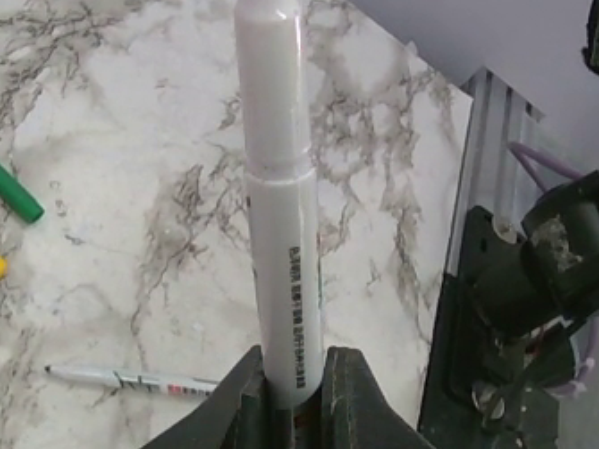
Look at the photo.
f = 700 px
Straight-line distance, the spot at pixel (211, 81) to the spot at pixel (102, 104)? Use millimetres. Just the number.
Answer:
94
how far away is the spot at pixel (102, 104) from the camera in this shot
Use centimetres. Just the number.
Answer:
45.8
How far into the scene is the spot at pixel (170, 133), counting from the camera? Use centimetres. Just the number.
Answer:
47.6
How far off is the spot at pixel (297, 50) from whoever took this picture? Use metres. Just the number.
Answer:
0.084
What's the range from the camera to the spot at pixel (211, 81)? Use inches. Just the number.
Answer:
20.6
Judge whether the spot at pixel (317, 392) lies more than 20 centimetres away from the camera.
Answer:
Nope.
